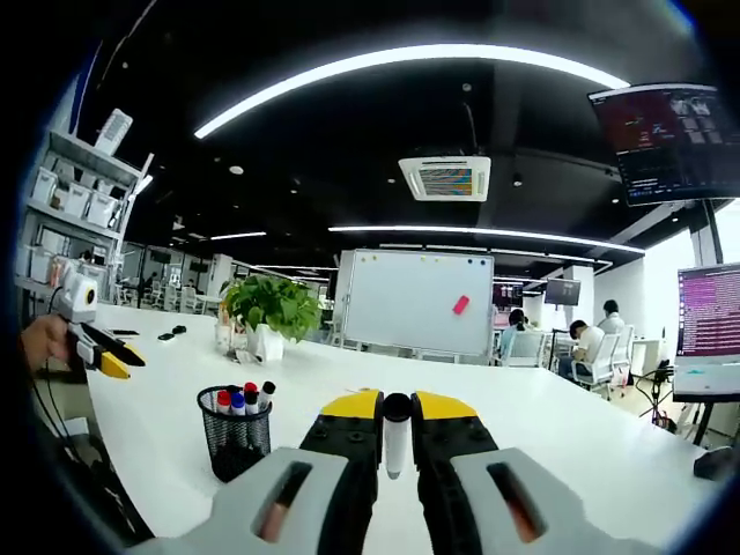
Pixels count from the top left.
Going straight from the whiteboard seen at x=405, y=294 to the marker seen at x=268, y=387 covers 1.30 meters.
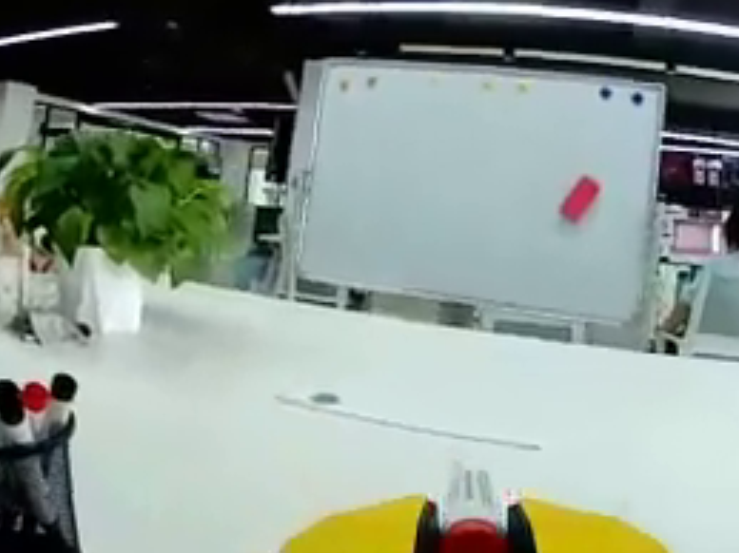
Going straight from the whiteboard seen at x=440, y=175 to the pen holder seen at x=9, y=503 covers 1.33 meters.
